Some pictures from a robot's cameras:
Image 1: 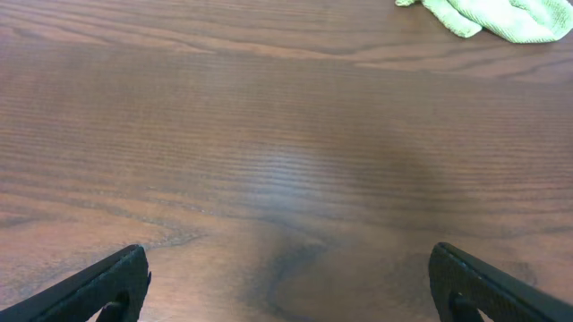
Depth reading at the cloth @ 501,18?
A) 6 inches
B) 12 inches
B
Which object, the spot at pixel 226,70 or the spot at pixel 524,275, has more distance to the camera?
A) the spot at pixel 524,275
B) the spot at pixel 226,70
B
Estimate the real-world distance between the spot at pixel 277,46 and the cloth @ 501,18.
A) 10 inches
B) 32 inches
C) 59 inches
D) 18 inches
A
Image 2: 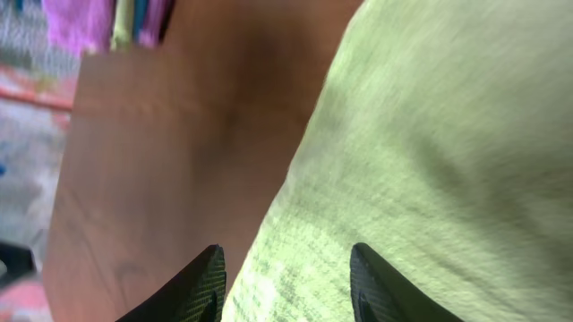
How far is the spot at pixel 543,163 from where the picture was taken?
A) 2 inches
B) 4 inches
B
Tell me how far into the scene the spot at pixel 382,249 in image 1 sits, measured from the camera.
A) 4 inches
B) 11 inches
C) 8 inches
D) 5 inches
C
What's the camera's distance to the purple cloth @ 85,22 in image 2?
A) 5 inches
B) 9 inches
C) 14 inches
C
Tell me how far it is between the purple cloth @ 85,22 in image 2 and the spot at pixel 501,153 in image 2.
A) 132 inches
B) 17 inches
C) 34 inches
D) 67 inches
B
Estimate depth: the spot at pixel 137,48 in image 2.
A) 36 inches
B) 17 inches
B
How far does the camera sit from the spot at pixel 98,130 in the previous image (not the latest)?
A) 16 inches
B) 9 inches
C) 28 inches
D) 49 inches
B
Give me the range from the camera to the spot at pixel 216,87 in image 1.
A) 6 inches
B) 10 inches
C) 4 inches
B
